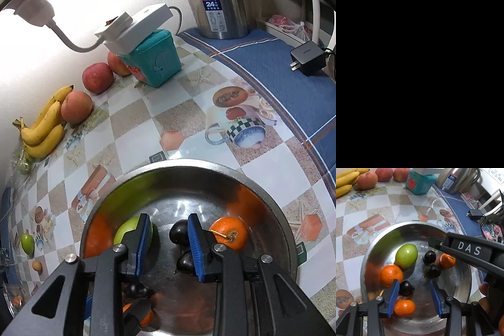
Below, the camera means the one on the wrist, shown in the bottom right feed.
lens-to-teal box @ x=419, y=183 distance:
23 cm
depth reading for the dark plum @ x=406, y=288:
14 cm
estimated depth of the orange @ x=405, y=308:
12 cm
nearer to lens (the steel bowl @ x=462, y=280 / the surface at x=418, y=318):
The surface at x=418, y=318
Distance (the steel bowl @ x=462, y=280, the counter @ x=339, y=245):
31 cm
